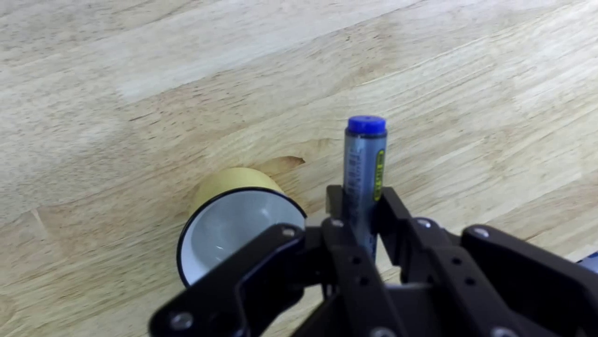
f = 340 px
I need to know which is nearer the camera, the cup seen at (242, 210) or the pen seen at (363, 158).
The pen.
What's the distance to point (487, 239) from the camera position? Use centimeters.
About 11.6 cm.
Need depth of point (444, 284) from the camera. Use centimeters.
About 9.0 cm.
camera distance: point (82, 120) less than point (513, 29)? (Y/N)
Y.
